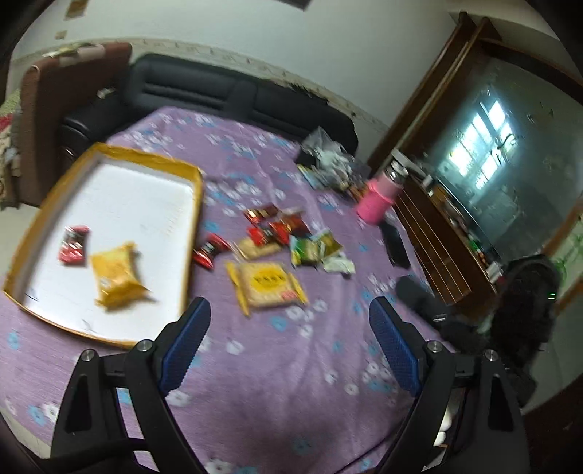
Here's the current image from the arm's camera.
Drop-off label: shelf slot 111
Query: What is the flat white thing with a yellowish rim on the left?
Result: It looks like a shallow tray or a framed board lying flat.
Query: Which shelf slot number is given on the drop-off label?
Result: Slot 111
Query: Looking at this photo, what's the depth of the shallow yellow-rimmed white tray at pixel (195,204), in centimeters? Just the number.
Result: 30.1
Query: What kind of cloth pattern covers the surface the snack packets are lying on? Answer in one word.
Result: Floral
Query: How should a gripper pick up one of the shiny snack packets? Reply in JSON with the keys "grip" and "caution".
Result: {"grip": "pinch gently by an edge", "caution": "avoid crushing the contents"}
